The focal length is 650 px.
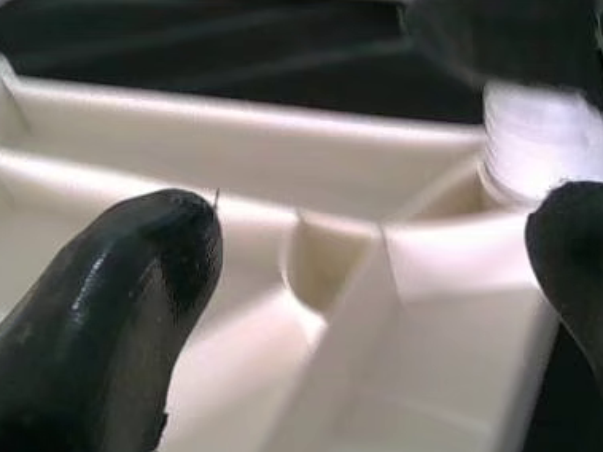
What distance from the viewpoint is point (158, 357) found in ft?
0.25

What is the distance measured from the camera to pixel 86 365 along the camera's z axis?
63mm

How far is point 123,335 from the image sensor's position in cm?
6.8

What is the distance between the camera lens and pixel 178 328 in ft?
0.28

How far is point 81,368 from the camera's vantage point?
2.48 inches

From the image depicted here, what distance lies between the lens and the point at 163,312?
0.08m

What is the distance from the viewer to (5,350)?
63 mm

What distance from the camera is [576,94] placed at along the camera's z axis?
5.81 inches

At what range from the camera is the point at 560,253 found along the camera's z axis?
0.299 feet
